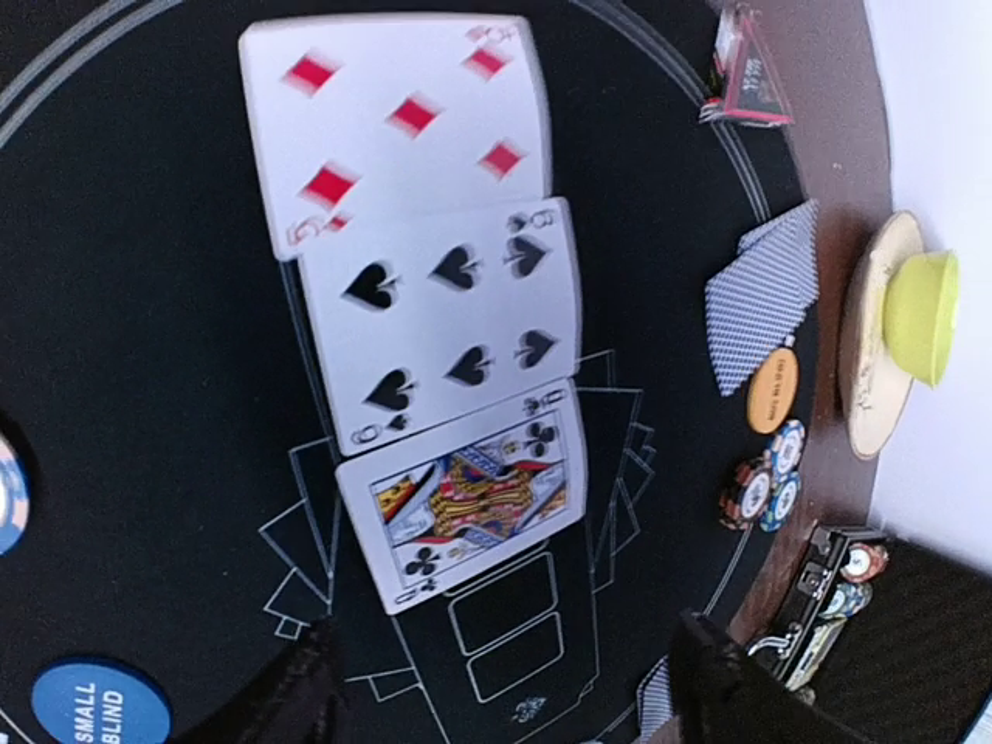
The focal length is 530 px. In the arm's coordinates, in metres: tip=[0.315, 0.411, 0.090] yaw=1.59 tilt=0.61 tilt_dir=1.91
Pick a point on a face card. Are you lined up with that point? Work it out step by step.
Face card: at (445, 502)
Where the gripper would land if lowered straight down: (378, 505)
Gap right in the picture ≈ 0.023 m
Gap up in the picture ≈ -0.004 m
Picture right, in the arm's axes = (cos(yaw), sin(yaw)) = (cos(1.59), sin(1.59)) = (-0.019, 1.000)
Picture up, in the arm's axes = (-sin(yaw), cos(yaw)) = (-1.000, -0.019)
Move = gap right * picture right + gap up * picture up = 0.023 * (-0.019, 1.000) + (-0.004) * (-1.000, -0.019) = (0.004, 0.023) m
New position = tip + move = (0.315, 0.411) + (0.004, 0.023) = (0.319, 0.434) m
Length of the move = sqrt(0.004^2 + 0.023^2) = 0.023 m
Lined up (within 0.02 m)? 0.023 >= 0.02, so no
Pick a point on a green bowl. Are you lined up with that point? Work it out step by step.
Green bowl: at (921, 293)
Where the gripper would land if lowered straight down: (378, 505)
Gap right in the picture ≈ 0.382 m
Gap up in the picture ≈ 0.053 m
Picture right, in the arm's axes = (cos(yaw), sin(yaw)) = (cos(1.59), sin(1.59)) = (-0.019, 1.000)
Picture up, in the arm's axes = (-sin(yaw), cos(yaw)) = (-1.000, -0.019)
Move = gap right * picture right + gap up * picture up = 0.382 * (-0.019, 1.000) + 0.053 * (-1.000, -0.019) = (-0.060, 0.381) m
New position = tip + move = (0.315, 0.411) + (-0.060, 0.381) = (0.255, 0.792) m
Length of the move = sqrt((-0.060)^2 + 0.381^2) = 0.386 m
Lined up (within 0.02 m)? 0.386 >= 0.02, so no
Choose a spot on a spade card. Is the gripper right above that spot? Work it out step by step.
Spade card: at (445, 313)
Where the gripper would land if lowered straight down: (378, 505)
Gap right in the picture ≈ 0.025 m
Gap up in the picture ≈ 0.056 m
Picture right, in the arm's axes = (cos(yaw), sin(yaw)) = (cos(1.59), sin(1.59)) = (-0.019, 1.000)
Picture up, in the arm's axes = (-sin(yaw), cos(yaw)) = (-1.000, -0.019)
Move = gap right * picture right + gap up * picture up = 0.025 * (-0.019, 1.000) + 0.056 * (-1.000, -0.019) = (-0.056, 0.024) m
New position = tip + move = (0.315, 0.411) + (-0.056, 0.024) = (0.259, 0.435) m
Length of the move = sqrt((-0.056)^2 + 0.024^2) = 0.061 m
Lined up (within 0.02 m)? 0.061 >= 0.02, so no
